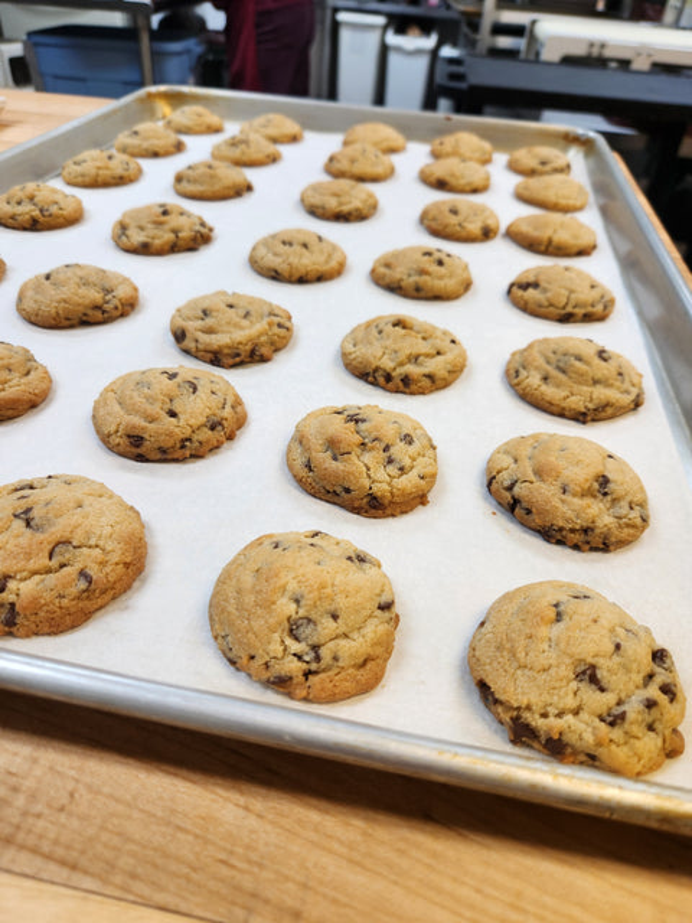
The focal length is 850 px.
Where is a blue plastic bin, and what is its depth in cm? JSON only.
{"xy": [107, 59], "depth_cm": 211.2}
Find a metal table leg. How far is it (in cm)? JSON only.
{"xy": [144, 46], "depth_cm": 198.2}
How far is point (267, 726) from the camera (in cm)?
89.4
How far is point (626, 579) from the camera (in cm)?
107.1
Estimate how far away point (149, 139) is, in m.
1.720
